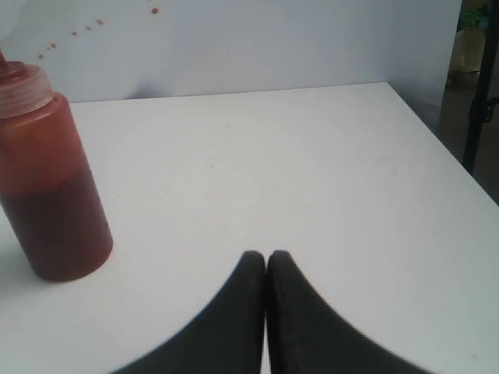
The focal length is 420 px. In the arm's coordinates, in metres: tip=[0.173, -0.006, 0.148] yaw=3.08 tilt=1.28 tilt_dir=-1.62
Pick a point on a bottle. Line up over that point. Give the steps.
Bottle: at (49, 178)
Spot straight below the gripper: below the picture
Gap right in the picture ≈ -0.158 m
Gap up in the picture ≈ 0.180 m
Picture right, in the arm's axes = (cos(yaw), sin(yaw)) = (cos(3.08), sin(3.08)) = (-0.998, 0.062)
Picture up, in the arm's axes = (-sin(yaw), cos(yaw)) = (-0.062, -0.998)
Move = gap right · picture right + gap up · picture up = -0.158 · (-0.998, 0.062) + 0.180 · (-0.062, -0.998) = (0.147, -0.189) m
New position = tip + move = (0.173, -0.006) + (0.147, -0.189) = (0.320, -0.195) m
Length of the move = √(0.147² + (-0.189)²) = 0.239 m
Lined up before moving (within 0.02 m)? 0.239 ≥ 0.02, so no
